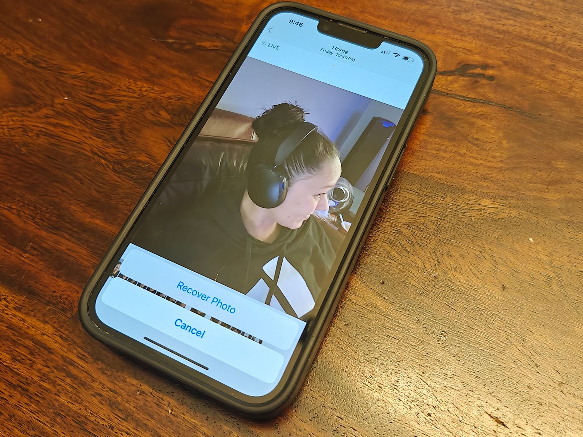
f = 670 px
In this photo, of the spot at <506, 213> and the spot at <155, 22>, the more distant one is the spot at <155, 22>.
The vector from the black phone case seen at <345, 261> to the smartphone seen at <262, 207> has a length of 3.6 centimetres.
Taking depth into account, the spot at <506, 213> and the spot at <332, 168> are 6.6 centimetres apart.
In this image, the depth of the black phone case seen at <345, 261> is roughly 23.3 centimetres.
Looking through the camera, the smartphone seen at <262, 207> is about 24.4 centimetres away.
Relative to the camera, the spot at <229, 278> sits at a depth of 23.6 centimetres.
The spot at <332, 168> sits 24.6 centimetres from the camera.
